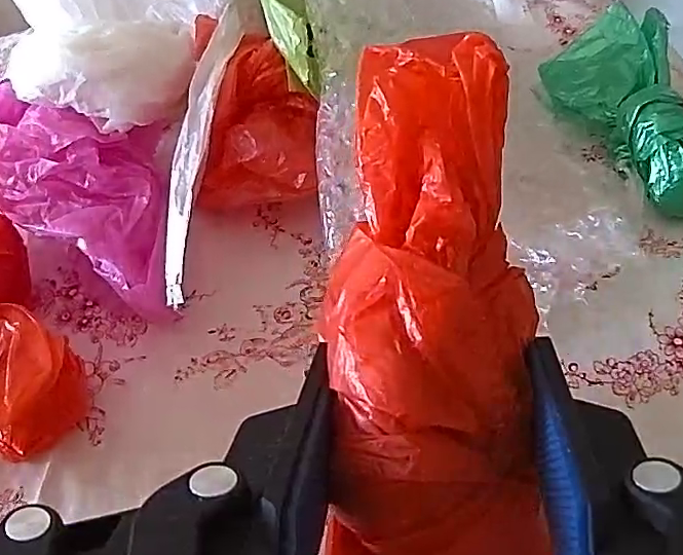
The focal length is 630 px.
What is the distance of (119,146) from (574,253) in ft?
0.526

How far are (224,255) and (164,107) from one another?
0.183 ft

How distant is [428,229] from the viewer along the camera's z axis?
0.105 m

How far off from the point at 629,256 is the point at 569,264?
0.023 meters

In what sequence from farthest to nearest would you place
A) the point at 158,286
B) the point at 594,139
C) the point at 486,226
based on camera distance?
1. the point at 594,139
2. the point at 158,286
3. the point at 486,226

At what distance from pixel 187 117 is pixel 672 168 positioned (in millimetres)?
167

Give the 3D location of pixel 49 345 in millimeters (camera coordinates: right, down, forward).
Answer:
(-84, 21, 169)

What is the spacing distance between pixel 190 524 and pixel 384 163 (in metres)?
0.068

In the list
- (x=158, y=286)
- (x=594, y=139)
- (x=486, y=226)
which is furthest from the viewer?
(x=594, y=139)

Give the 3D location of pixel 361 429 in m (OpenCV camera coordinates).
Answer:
(0.003, 0.024, 0.101)

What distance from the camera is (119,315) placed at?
0.679ft

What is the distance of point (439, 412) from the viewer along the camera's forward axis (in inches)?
3.86

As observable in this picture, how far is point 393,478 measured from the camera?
0.097 metres

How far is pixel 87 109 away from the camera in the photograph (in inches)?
7.96

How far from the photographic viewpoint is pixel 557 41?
305 millimetres

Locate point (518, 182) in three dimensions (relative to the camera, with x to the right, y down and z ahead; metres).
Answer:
(0.068, -0.036, 0.236)

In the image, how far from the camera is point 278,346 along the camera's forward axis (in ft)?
0.633

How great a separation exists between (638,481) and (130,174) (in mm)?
179

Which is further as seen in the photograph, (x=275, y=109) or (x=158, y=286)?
(x=275, y=109)

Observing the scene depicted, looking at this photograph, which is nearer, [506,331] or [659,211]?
[506,331]

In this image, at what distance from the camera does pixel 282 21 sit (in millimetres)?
194

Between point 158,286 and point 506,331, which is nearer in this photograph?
point 506,331

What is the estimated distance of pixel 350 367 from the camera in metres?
0.102
